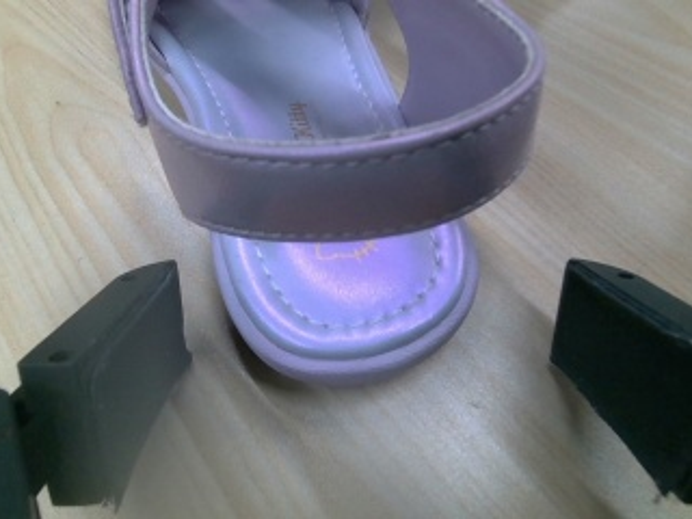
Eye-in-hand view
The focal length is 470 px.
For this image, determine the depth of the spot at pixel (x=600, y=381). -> I'd say 79 mm.
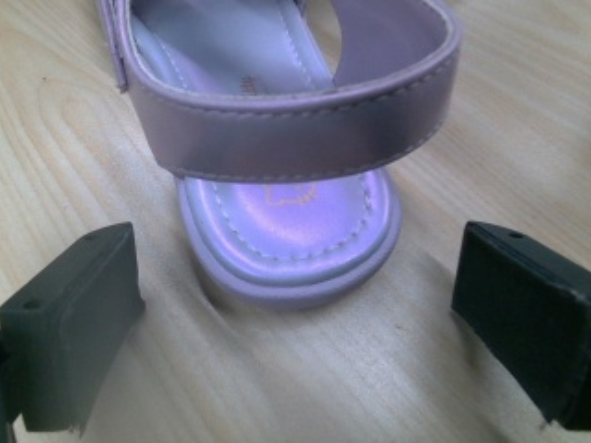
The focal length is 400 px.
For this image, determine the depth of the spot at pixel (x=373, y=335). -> I'd say 99 mm.
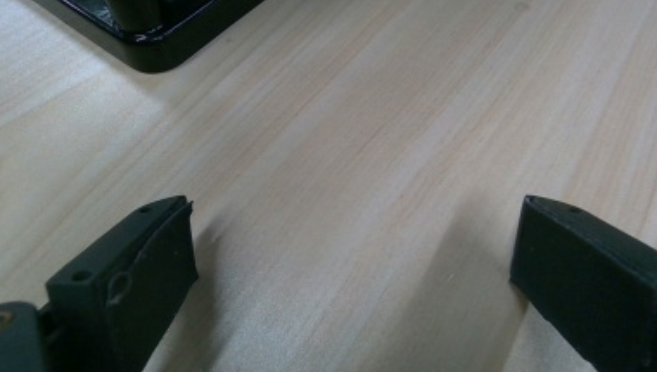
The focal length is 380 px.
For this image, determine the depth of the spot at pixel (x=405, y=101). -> I'd say 129 mm.
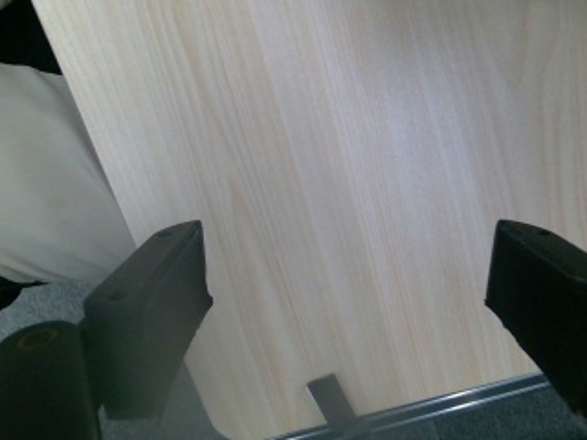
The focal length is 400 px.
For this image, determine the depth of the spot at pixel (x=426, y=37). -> I'd say 212 mm.
